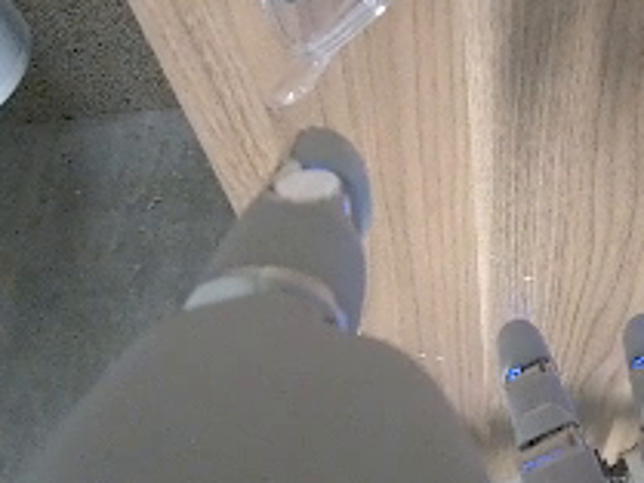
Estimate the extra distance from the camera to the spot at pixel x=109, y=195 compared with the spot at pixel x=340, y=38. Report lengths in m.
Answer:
around 1.15 metres
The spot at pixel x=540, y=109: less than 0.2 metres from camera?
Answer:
no
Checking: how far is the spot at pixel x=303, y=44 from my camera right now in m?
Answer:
around 0.26 metres
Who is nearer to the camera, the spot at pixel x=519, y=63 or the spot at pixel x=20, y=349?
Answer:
the spot at pixel x=519, y=63
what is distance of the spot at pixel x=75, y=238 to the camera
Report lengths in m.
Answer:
around 1.36 metres
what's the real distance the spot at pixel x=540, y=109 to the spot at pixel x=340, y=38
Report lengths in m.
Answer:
around 0.08 metres
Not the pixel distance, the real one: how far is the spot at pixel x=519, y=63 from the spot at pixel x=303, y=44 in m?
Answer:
around 0.08 metres
